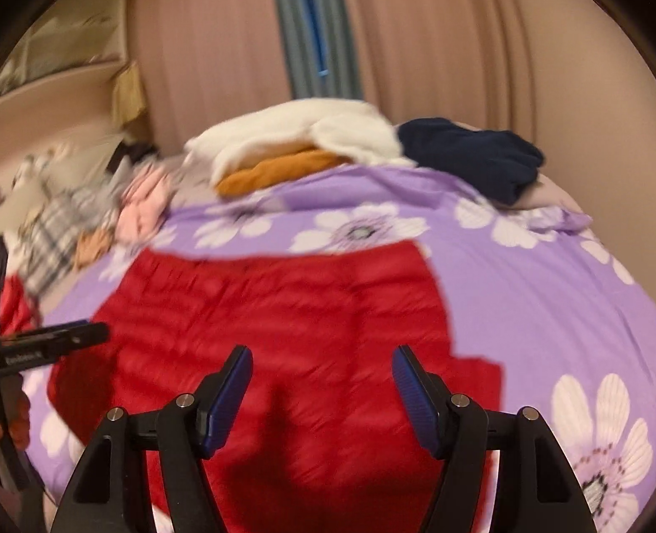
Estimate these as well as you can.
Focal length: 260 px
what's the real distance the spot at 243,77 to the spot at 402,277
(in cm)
137.8
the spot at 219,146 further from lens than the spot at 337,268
Yes
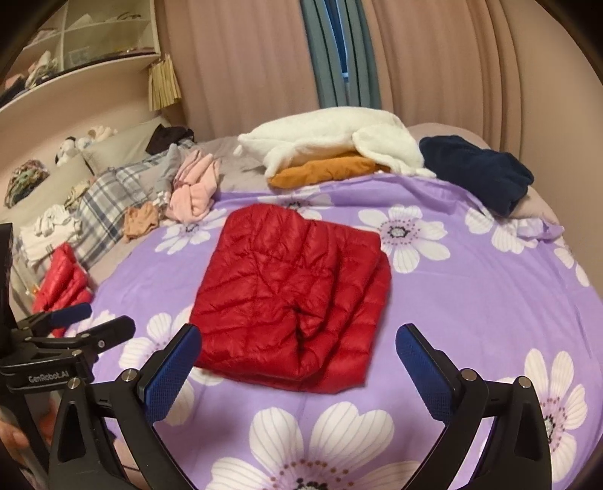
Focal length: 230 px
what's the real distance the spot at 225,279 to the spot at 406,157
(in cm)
54.9
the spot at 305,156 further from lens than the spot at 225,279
Yes
